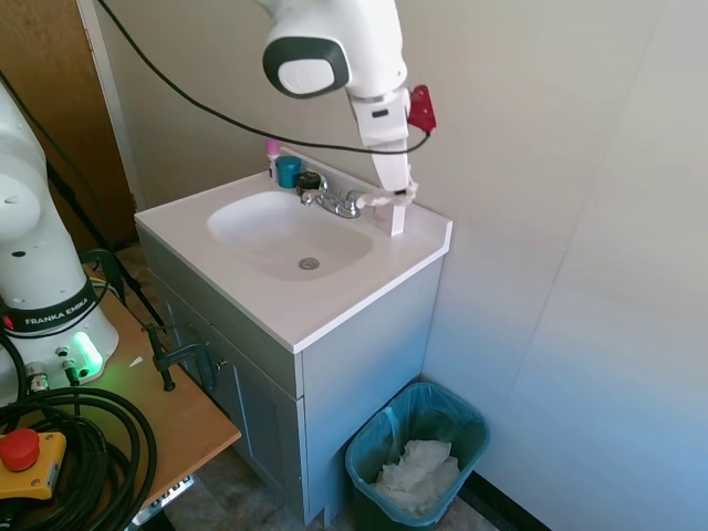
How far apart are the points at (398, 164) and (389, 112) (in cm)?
6.8
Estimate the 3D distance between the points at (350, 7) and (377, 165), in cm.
19.0
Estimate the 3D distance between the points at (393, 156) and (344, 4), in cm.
18.6
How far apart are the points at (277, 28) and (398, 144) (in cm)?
20.7
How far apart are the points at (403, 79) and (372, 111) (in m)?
0.057
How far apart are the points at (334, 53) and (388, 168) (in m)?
0.160
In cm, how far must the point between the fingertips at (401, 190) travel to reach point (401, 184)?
14.9
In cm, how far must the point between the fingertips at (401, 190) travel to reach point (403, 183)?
15.0
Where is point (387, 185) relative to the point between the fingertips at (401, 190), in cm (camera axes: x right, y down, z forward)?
-3.5, 1.7, -14.6
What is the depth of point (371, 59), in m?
0.530
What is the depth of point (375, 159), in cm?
59.0
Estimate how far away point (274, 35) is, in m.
0.528
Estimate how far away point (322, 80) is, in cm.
54.1
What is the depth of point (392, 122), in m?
0.565
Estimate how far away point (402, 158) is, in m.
0.587
